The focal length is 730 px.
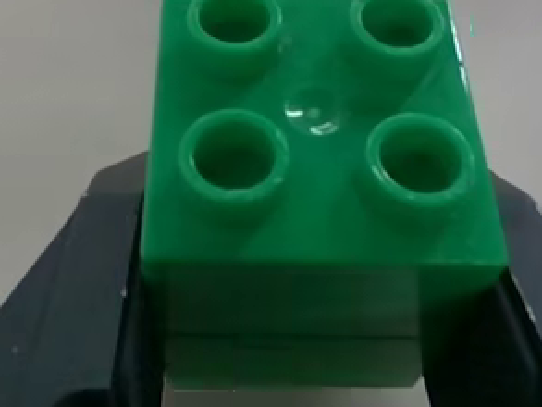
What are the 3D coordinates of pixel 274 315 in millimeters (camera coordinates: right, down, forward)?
(0, 11, 75)

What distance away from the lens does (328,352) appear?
8.1 cm

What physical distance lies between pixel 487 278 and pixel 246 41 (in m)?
0.036

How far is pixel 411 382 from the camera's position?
84 millimetres

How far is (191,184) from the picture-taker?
6.5 centimetres

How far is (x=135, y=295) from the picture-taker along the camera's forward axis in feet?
0.223

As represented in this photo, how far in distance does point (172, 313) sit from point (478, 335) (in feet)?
0.098

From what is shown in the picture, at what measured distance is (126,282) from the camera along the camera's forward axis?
66mm

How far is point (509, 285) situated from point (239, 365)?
0.030 m

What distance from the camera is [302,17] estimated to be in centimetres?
8.1

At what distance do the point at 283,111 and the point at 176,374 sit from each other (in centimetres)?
3.2

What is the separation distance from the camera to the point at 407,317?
75mm

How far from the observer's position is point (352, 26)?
77 mm

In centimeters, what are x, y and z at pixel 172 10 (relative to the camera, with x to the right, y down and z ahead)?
(-1.1, -2.2, 8.0)

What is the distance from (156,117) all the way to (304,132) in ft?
0.049

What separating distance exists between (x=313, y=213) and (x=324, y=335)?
16 millimetres

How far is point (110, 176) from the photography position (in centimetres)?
8.2

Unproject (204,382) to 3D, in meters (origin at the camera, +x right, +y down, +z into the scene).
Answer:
(-0.008, 0.020, 0.084)
